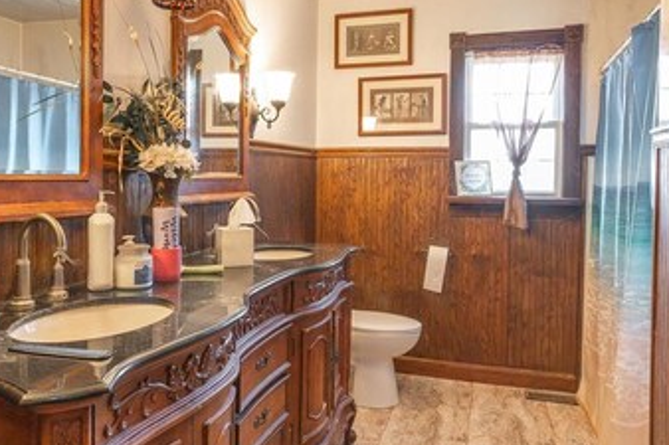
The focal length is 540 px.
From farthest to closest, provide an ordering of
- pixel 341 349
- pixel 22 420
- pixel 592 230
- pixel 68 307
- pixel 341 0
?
1. pixel 341 0
2. pixel 592 230
3. pixel 341 349
4. pixel 68 307
5. pixel 22 420

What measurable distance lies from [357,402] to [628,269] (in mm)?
1593

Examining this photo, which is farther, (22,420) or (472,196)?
(472,196)

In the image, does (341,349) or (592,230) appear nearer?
(341,349)

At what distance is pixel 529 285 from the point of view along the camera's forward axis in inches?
131

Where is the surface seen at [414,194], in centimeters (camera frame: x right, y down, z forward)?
(51, -19, 348)

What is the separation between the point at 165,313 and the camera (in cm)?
141

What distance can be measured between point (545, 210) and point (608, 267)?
2.75 feet

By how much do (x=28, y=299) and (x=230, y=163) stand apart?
126 cm

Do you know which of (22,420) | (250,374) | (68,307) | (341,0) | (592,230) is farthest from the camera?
(341,0)

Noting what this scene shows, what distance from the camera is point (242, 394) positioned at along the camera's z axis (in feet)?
5.28

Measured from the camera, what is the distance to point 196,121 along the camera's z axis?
222 cm

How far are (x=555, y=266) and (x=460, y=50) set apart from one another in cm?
143

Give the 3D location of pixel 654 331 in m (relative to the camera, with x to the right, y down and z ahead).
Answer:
(1.03, 0.35, 1.80)

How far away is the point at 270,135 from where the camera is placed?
295 cm

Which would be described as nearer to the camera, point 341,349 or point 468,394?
point 341,349

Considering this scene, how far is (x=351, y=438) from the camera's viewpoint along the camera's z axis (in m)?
2.63

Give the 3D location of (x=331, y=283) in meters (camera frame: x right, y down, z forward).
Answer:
(-0.01, 0.25, 2.25)

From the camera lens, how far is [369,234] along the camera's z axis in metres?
3.59

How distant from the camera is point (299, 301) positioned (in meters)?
1.99

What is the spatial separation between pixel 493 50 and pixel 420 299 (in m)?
1.62

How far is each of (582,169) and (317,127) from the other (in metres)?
1.66

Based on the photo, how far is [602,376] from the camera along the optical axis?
2.51m
